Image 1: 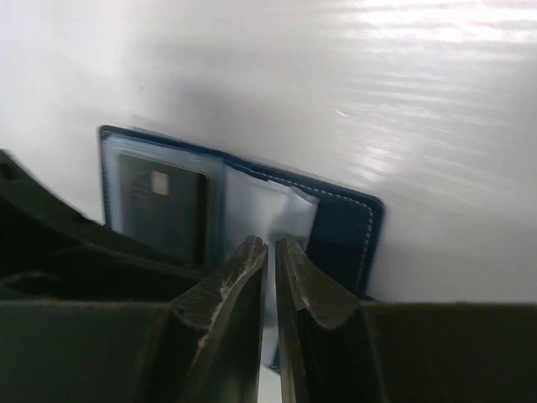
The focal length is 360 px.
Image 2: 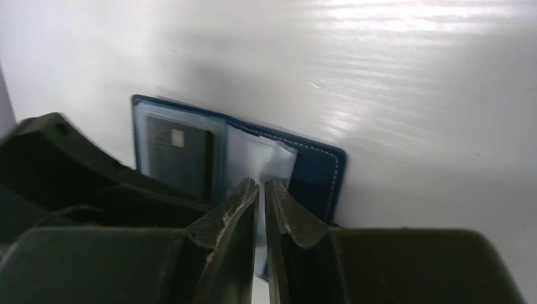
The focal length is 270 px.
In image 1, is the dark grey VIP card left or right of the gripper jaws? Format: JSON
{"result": "left"}
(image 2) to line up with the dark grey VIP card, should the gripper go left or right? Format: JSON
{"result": "left"}
